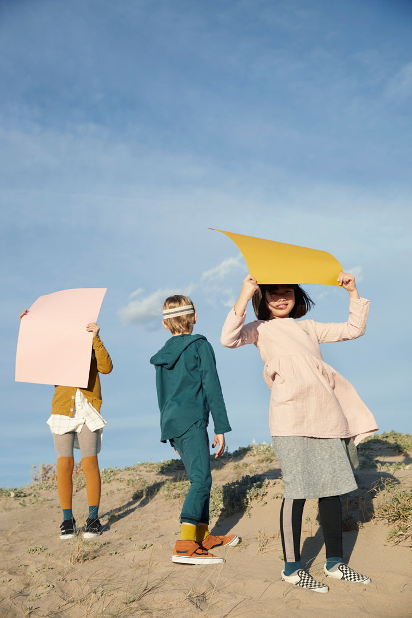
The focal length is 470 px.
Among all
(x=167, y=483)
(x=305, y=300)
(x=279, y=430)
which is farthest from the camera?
(x=167, y=483)

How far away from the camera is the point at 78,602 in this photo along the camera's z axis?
140 inches

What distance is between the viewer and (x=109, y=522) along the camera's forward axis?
634 centimetres

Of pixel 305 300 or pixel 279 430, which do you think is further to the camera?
pixel 305 300

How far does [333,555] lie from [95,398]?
338cm

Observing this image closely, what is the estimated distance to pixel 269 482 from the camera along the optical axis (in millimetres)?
6051

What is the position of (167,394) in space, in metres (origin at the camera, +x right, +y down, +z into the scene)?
(-0.37, 0.83, 4.54)

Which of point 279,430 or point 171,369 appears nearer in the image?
point 279,430

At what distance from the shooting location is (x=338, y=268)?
4258 millimetres

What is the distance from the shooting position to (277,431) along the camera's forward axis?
366cm

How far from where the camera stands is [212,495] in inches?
243

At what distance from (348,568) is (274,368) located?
1613 millimetres

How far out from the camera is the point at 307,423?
3621 mm

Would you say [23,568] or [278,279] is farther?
[23,568]

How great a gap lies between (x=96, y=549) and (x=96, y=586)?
128 cm

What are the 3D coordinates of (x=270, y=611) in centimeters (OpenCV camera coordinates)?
(43, 199, 308)

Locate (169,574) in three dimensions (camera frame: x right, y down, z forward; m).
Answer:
(-0.30, 2.17, 3.84)

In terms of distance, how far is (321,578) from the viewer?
368cm

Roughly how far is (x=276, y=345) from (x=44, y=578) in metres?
2.95

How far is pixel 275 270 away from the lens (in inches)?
151

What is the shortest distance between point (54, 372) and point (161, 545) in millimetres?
2306

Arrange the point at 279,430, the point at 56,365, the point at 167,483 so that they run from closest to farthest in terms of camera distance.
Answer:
the point at 279,430 < the point at 56,365 < the point at 167,483

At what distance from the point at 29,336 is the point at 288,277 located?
11.6 ft
